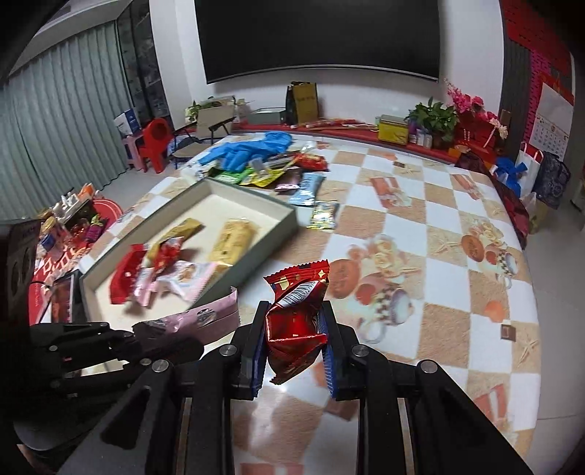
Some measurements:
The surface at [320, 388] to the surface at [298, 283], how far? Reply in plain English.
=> From the surface at [320, 388] to the surface at [298, 283] it is 11.1 centimetres.
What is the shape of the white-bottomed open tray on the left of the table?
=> Rectangular
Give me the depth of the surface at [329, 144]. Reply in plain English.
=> From the lens, the surface at [329, 144] is about 48.9 centimetres away.
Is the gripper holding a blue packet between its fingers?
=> No, the packet at the gripper's fingers is red, not blue.
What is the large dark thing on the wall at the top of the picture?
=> It is a large, wide black screen.
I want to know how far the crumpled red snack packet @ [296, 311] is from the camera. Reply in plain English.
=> The scene depth at the crumpled red snack packet @ [296, 311] is 10.3 centimetres.
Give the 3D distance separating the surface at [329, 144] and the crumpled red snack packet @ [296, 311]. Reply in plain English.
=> From the surface at [329, 144] to the crumpled red snack packet @ [296, 311] it is 48.3 centimetres.
